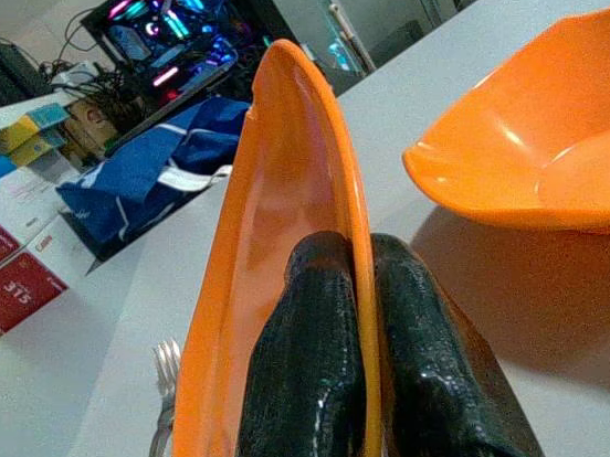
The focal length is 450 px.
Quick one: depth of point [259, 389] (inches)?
2.4
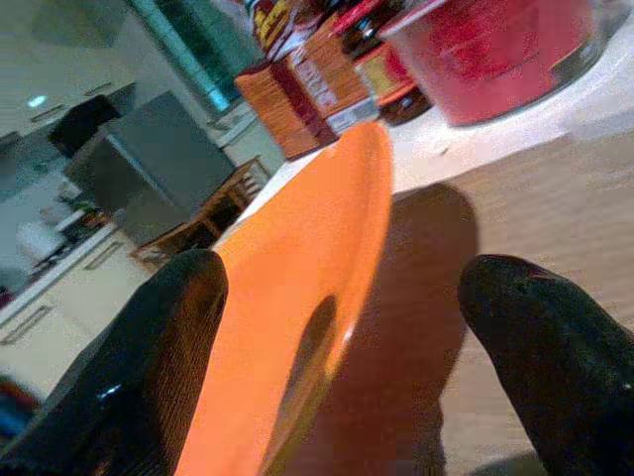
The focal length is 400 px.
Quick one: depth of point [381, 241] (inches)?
4.0
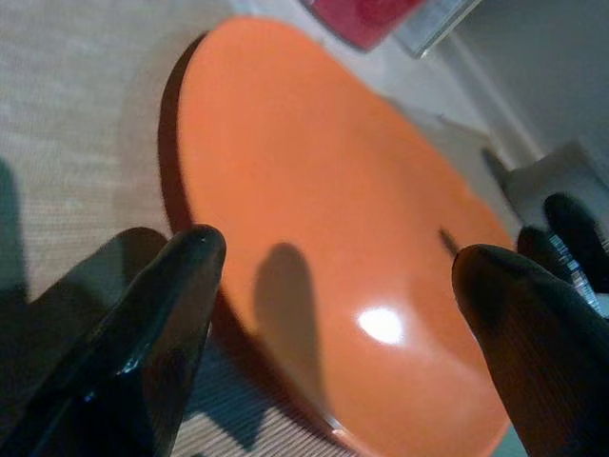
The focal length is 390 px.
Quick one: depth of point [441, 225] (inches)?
9.9
